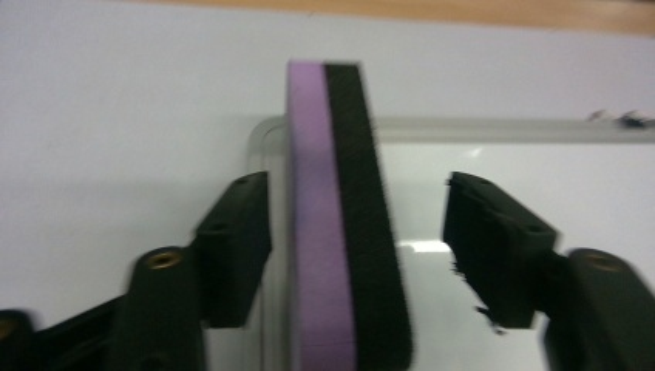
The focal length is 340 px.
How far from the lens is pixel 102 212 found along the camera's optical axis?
0.147 metres

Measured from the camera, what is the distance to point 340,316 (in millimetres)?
78

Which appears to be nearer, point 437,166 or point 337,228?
point 337,228

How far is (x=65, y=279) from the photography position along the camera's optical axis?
13.1 centimetres

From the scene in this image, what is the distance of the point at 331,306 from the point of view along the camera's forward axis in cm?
7.9

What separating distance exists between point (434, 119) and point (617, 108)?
14.1 centimetres

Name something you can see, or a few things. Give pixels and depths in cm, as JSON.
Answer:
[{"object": "eraser", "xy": [345, 232], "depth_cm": 8.9}]

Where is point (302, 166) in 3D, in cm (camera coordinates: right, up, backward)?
(-0.7, 0.6, -10.0)

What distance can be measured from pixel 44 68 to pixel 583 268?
0.255m

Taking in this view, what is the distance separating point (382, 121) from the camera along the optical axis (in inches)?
7.09

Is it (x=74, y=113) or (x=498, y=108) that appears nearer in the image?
(x=74, y=113)

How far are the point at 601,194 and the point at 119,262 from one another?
233mm

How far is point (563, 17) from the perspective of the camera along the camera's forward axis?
320 mm

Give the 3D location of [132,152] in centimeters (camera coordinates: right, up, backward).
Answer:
(-9.6, 1.6, -16.5)

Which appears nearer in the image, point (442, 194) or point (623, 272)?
point (623, 272)

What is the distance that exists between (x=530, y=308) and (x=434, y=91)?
6.45 inches

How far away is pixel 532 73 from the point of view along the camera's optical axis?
9.16 inches

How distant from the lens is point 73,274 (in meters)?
0.132
